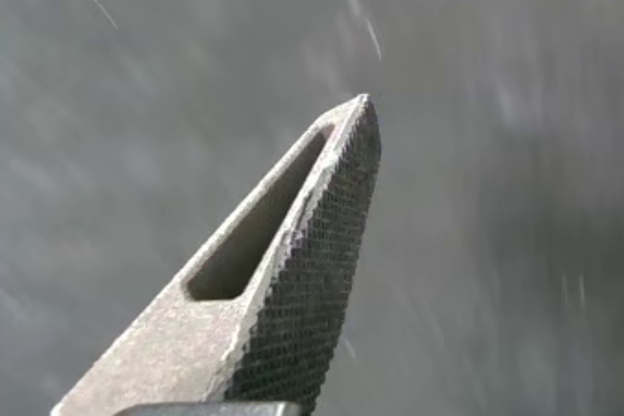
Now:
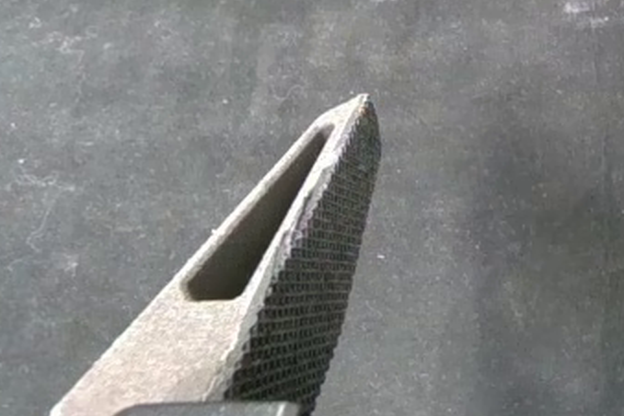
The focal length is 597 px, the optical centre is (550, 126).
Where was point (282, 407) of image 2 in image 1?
on the gripper
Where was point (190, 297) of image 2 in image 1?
on the gripper
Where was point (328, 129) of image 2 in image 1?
on the gripper
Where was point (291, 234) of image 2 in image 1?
on the gripper
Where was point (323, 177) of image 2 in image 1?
on the gripper
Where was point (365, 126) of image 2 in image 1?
on the gripper
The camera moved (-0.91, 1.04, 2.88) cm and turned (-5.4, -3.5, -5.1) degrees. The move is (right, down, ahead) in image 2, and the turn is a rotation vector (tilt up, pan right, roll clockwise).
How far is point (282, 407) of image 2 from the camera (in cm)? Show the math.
In image 1: it moves with the camera, so can't triangulate
Estimated depth ≈ 6.2 cm
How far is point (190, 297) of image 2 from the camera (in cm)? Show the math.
In image 1: it moves with the camera, so can't triangulate
Estimated depth ≈ 7.8 cm
